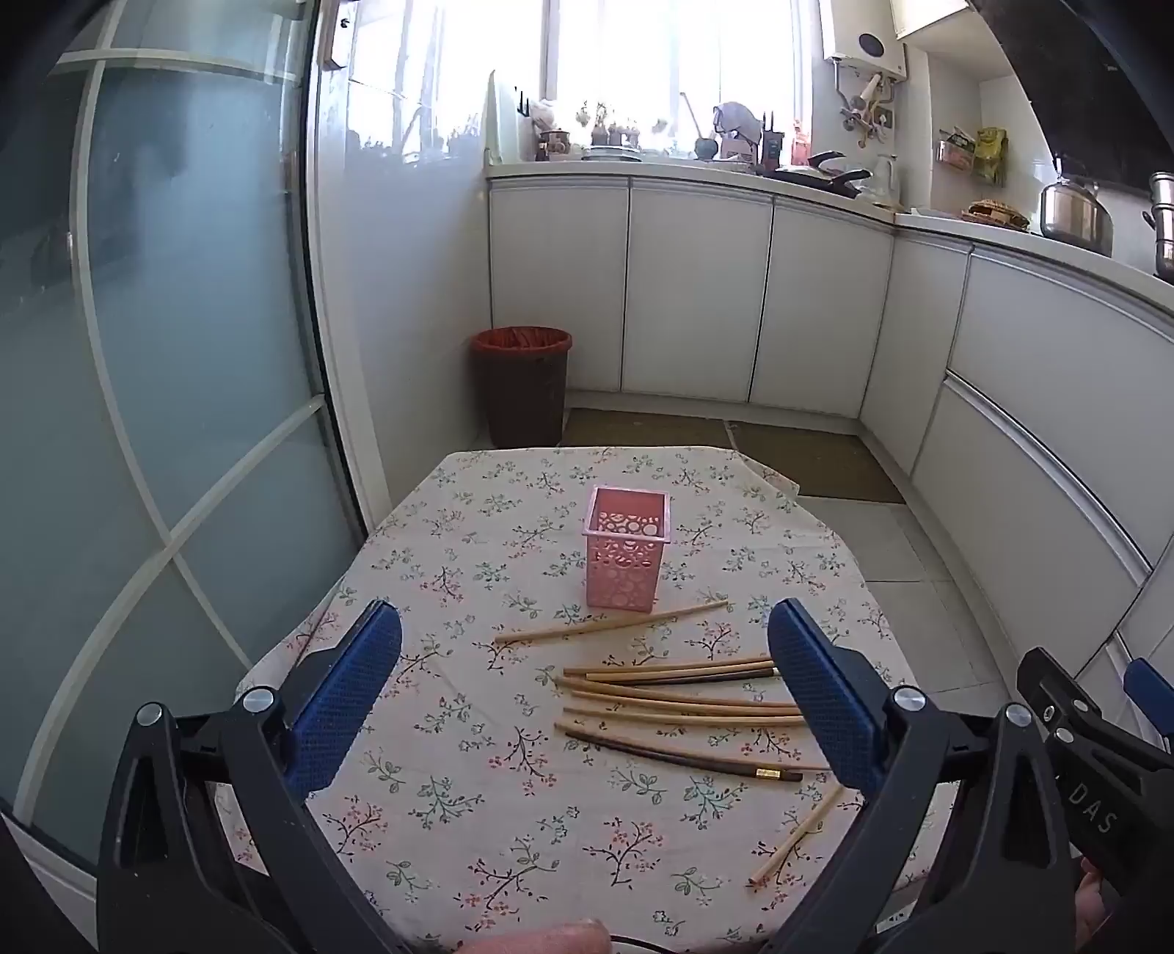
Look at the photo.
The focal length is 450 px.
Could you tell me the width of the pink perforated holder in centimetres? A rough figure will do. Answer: The real width of the pink perforated holder is roughly 7 centimetres.
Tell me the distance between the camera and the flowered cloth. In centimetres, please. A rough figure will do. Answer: Measured from the camera, the flowered cloth is 29 centimetres away.
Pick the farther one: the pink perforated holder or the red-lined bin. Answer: For the pink perforated holder versus the red-lined bin, the deeper object is the red-lined bin.
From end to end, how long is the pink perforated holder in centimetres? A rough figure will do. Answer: The overall length of the pink perforated holder works out to 12 centimetres.
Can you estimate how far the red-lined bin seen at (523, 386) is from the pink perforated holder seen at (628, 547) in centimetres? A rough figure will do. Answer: The red-lined bin lies at a distance from the pink perforated holder of about 79 centimetres.
